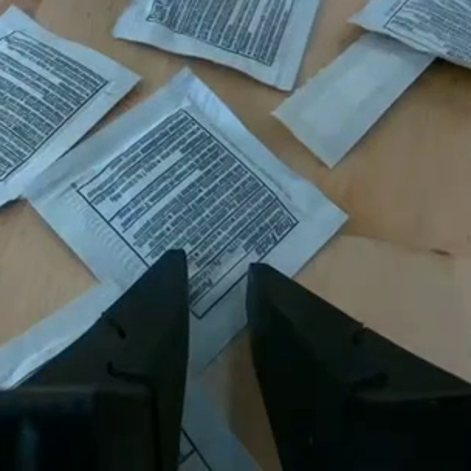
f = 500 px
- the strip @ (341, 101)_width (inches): 0.8
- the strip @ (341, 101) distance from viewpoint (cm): 14.0
